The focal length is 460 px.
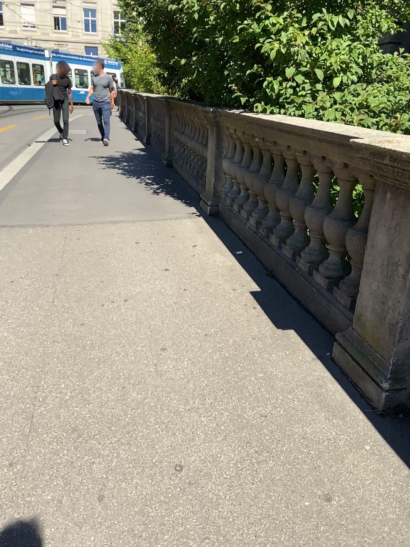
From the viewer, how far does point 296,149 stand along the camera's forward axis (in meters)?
2.79

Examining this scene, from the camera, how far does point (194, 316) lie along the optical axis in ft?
9.01

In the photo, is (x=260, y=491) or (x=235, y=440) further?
(x=235, y=440)

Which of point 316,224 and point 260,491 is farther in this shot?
point 316,224

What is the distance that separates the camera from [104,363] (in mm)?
2256

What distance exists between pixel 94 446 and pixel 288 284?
5.83 feet

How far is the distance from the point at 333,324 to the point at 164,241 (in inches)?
76.8

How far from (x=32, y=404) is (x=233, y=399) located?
2.85ft

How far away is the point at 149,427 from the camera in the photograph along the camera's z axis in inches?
72.1

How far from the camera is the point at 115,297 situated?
296 cm

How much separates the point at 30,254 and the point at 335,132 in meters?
2.54

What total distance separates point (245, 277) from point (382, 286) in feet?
4.78

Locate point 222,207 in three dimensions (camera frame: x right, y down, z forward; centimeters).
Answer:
(16, -65, 456)

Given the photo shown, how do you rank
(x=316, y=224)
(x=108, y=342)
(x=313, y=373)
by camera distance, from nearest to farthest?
(x=313, y=373) → (x=108, y=342) → (x=316, y=224)

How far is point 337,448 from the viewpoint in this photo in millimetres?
1732

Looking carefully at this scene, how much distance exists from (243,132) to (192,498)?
310cm

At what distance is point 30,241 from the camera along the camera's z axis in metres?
3.93

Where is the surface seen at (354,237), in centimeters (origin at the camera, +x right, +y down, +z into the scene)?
(77, -18, 237)

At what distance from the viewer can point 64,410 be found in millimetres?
1926

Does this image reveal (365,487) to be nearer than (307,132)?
Yes

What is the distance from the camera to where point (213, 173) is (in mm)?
4758

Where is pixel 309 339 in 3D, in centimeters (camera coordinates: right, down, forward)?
(56, 37, 248)

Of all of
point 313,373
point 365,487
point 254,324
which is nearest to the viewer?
point 365,487
